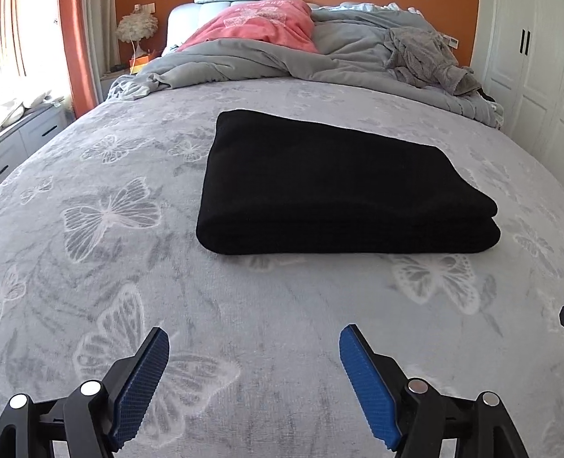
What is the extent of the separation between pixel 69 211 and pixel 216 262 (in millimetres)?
208

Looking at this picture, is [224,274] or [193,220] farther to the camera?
[193,220]

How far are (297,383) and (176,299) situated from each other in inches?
4.17

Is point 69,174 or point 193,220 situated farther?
point 69,174

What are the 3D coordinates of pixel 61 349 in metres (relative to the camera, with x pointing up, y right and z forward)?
(-0.085, -0.161, 0.141)

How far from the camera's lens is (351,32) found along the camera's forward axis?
111.2 centimetres

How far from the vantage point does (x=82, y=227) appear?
0.793 feet

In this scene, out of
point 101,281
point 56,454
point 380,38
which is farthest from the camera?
point 380,38

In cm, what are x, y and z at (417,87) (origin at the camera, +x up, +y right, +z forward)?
(66.7, 63.4, 105.9)

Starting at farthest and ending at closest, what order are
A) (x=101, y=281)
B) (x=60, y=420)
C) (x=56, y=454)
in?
(x=101, y=281) → (x=56, y=454) → (x=60, y=420)

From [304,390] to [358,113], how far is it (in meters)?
0.64

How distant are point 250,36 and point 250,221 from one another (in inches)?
40.88

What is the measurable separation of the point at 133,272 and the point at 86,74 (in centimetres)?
170.7

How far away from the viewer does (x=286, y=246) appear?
0.23 m

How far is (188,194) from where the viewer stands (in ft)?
0.96

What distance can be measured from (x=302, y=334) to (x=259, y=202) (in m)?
0.10

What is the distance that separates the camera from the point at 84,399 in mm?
52

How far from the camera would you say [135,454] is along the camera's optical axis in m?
0.10

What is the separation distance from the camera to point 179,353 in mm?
159

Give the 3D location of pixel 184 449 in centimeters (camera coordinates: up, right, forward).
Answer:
(-12.3, -5.3, 11.2)

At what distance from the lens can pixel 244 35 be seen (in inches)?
36.04

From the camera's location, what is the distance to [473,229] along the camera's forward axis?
0.25 m

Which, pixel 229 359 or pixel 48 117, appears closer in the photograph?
pixel 229 359
